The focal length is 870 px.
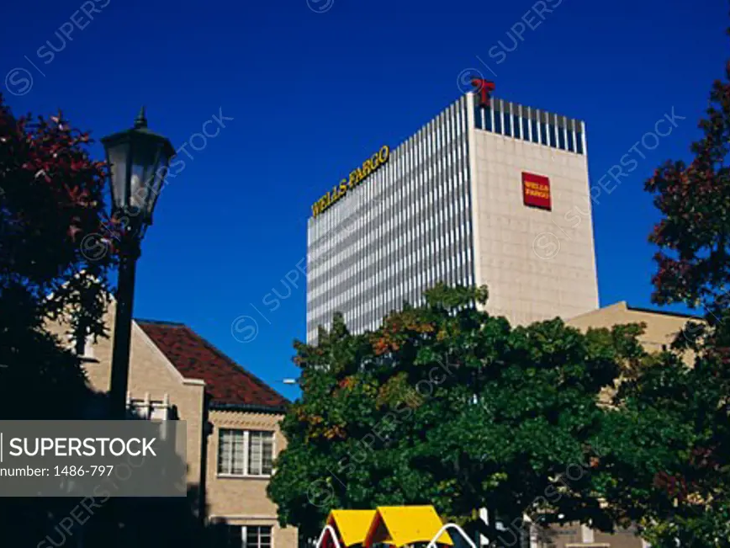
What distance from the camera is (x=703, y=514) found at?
18542mm

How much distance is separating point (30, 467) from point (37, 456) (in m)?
0.35

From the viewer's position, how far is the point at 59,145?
43.8ft

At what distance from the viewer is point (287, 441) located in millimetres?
36700

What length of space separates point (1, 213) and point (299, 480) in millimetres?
18482

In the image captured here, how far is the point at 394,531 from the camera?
21.9m

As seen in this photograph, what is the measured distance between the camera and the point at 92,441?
2905 cm

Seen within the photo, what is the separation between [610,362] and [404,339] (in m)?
6.73

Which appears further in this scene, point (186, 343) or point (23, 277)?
point (186, 343)

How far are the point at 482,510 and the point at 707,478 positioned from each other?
31745mm

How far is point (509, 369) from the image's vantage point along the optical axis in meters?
27.0

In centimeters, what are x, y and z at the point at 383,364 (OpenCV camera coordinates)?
(63, 315, 3026)

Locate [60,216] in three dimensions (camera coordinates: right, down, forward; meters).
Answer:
(-4.48, -0.84, 12.82)

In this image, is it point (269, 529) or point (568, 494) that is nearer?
point (568, 494)

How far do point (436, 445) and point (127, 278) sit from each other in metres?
19.3

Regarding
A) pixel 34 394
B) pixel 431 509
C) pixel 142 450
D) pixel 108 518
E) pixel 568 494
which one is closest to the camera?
pixel 108 518

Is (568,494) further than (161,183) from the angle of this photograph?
Yes

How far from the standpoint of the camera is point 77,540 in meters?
31.0

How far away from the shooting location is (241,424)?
3718cm

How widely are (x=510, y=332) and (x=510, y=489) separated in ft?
16.2

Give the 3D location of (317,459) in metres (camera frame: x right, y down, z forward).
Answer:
(-1.63, 6.36, 29.81)

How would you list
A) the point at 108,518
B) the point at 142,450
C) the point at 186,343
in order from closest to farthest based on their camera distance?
1. the point at 108,518
2. the point at 142,450
3. the point at 186,343

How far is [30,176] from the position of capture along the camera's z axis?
13.2 meters
